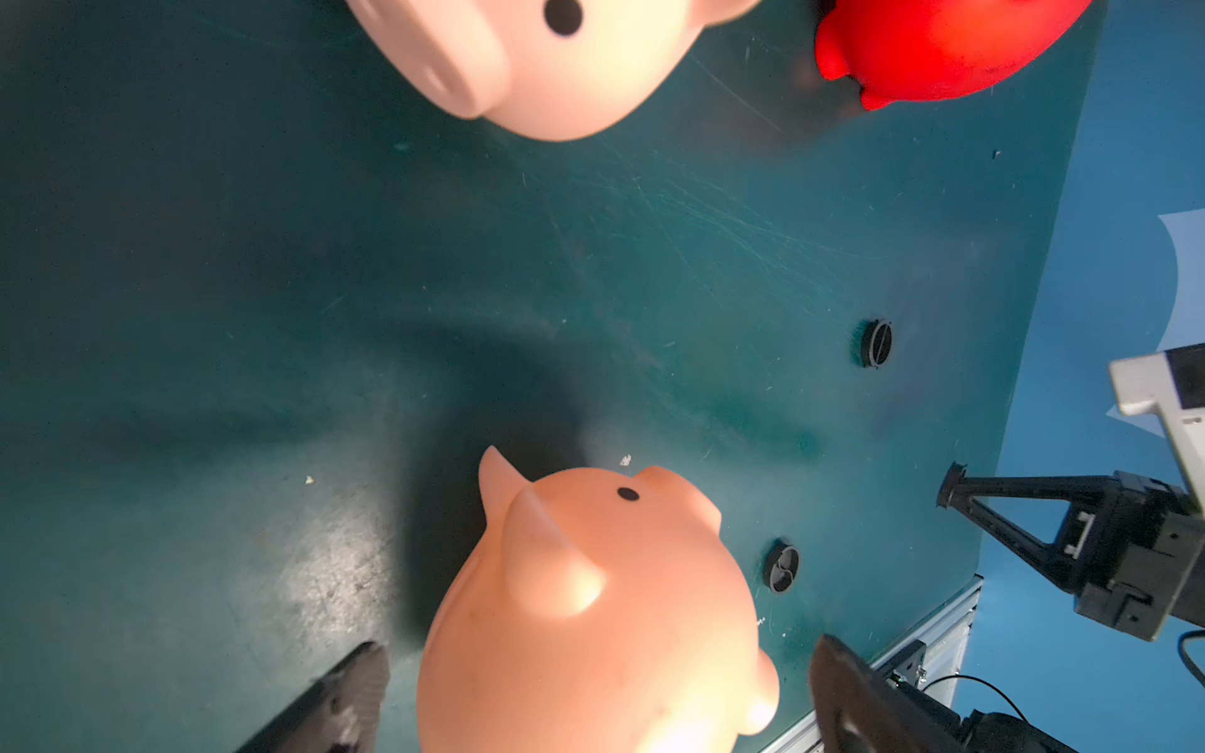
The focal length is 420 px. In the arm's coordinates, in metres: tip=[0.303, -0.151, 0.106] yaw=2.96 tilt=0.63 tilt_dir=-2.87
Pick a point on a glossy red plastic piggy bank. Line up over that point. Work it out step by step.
Glossy red plastic piggy bank: at (922, 51)
Where the gripper would land: (597, 630)
Error right in the image ~ 0.190 m
Error up in the image ~ 0.168 m
Image right, in the arm's axes = (cos(yaw), sin(yaw)) = (cos(2.96), sin(2.96)) = (-0.984, 0.181)
Image up, in the arm's axes = (-sin(yaw), cos(yaw)) = (-0.181, -0.984)
Move = error right * image right + error up * image up = 0.190 * (-0.984, 0.181) + 0.168 * (-0.181, -0.984) = (-0.217, -0.131) m
Target = tip + move = (0.303, -0.151) + (-0.217, -0.131) = (0.086, -0.282) m
Length of the move = sqrt((-0.217)**2 + (-0.131)**2) = 0.253 m
Lined up already (within 0.02 m)? 0.253 >= 0.02, so no
